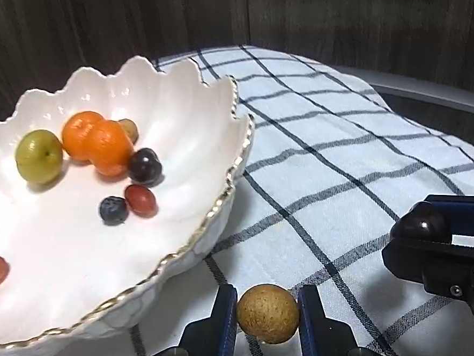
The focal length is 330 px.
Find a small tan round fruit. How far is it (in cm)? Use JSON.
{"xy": [268, 314], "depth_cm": 10.9}
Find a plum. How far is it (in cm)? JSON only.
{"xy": [424, 223], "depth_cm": 12.6}
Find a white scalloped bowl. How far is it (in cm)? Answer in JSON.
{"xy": [185, 259], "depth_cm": 14.3}
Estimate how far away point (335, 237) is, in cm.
20.8
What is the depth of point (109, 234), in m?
0.210
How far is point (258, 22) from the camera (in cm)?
47.3
